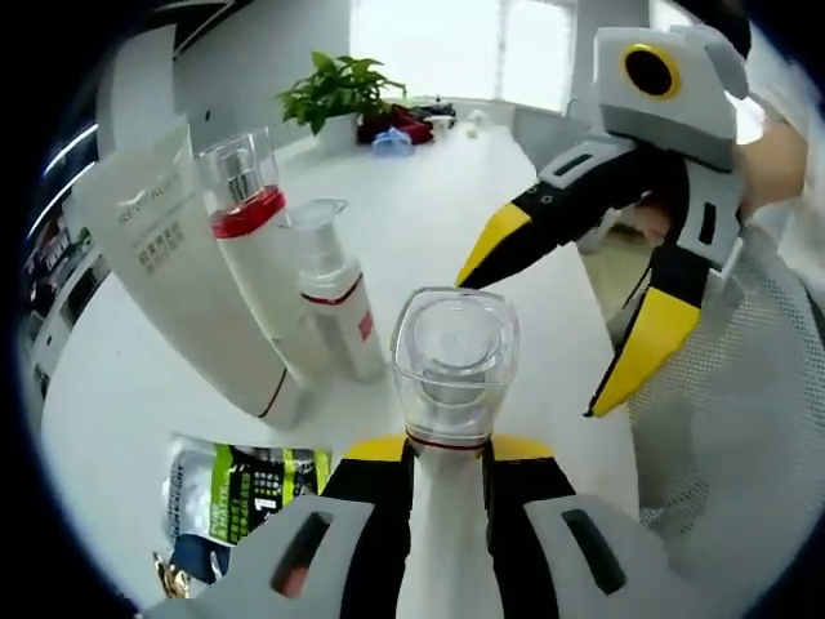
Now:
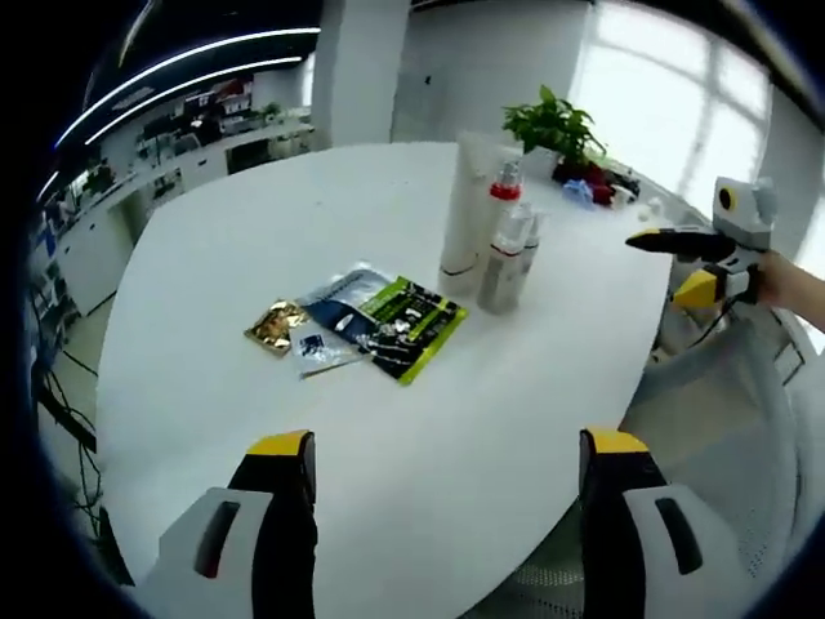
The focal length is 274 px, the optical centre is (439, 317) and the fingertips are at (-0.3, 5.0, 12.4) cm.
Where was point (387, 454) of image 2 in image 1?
out of view
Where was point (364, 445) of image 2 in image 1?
out of view
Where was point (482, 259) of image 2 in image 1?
[301, 332]
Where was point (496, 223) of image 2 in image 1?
[281, 263]
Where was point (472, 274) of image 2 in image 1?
[295, 375]
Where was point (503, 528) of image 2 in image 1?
out of view
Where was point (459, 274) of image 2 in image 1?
[273, 400]
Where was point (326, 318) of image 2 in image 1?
[198, 568]
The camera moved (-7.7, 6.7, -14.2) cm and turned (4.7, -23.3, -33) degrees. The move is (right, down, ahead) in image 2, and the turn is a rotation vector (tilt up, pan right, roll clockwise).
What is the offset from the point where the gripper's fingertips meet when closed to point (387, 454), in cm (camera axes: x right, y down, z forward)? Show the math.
Same point in image 1: out of view, so can't triangulate
Depth ≈ 18.6 cm
Right of the camera ≈ -4.0 cm
Down from the camera ≈ 10.3 cm
Offset = (right, down, depth) - fingertips = (-4.0, 10.3, 18.6) - (-0.3, 5.0, 12.4) = (-3.7, 5.3, 6.2) cm
If I closed now, would that point be between the fingertips? no
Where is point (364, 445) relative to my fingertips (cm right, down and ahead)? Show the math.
Same point in image 1: out of view, so can't triangulate
Depth ≈ 18.8 cm
Right of the camera ≈ -5.8 cm
Down from the camera ≈ 9.8 cm
Offset = (right, down, depth) - fingertips = (-5.8, 9.8, 18.8) - (-0.3, 5.0, 12.4) = (-5.5, 4.8, 6.4) cm
If I closed now, would that point be between the fingertips? no
